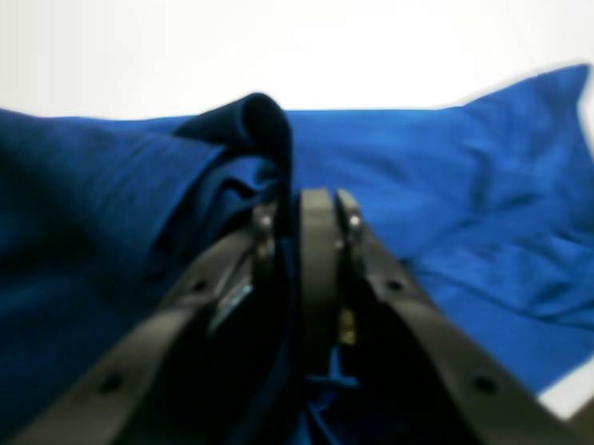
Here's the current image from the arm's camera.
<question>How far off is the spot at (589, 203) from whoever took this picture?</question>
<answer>0.32 metres</answer>
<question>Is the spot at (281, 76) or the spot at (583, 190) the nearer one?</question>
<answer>The spot at (281, 76)</answer>
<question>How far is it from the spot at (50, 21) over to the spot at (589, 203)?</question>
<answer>0.36 metres</answer>
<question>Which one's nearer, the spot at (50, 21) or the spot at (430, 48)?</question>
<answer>The spot at (50, 21)</answer>
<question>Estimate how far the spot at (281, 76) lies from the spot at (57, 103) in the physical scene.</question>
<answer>0.12 metres</answer>
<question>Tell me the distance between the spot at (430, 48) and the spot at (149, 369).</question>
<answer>0.31 metres</answer>
